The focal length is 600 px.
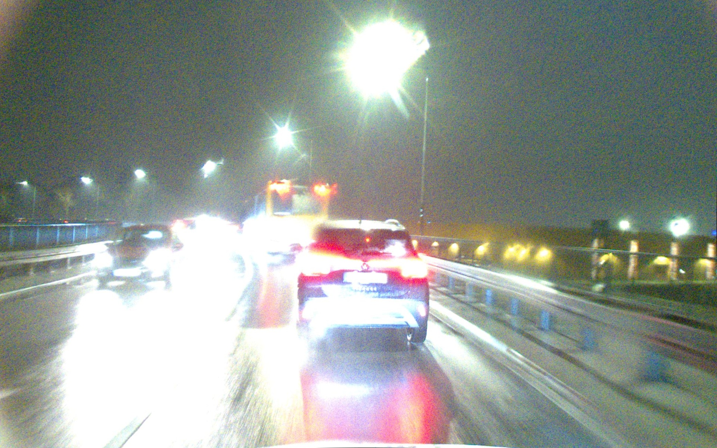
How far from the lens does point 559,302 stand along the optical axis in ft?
24.1

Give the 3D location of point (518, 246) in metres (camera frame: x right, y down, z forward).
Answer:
(4.31, 0.70, 16.84)

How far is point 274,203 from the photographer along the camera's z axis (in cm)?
2315

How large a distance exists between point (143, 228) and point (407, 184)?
38.2 feet

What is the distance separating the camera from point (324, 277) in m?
6.80

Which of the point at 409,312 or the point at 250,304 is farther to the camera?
the point at 250,304

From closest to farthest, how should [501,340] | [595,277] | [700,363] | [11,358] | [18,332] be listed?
[700,363] < [11,358] < [501,340] < [18,332] < [595,277]

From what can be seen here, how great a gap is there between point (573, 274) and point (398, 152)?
8494 mm

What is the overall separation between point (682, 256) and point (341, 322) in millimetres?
6263

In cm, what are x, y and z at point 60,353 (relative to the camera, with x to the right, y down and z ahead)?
(-359, 150, 712)

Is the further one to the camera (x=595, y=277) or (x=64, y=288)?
(x=64, y=288)

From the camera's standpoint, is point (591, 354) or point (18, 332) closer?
point (591, 354)

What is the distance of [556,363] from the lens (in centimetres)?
651

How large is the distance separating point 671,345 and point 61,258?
1557 cm

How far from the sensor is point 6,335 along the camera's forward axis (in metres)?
8.20

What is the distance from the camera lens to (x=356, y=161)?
673 centimetres

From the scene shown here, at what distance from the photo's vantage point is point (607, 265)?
12188mm

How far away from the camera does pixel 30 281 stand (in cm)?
1435

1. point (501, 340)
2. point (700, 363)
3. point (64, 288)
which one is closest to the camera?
point (700, 363)

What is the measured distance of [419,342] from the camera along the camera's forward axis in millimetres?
6915

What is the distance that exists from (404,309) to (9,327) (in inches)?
234

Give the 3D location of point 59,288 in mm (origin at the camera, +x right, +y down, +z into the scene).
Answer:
(-7118, 1508, 14083)

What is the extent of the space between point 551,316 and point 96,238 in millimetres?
28456
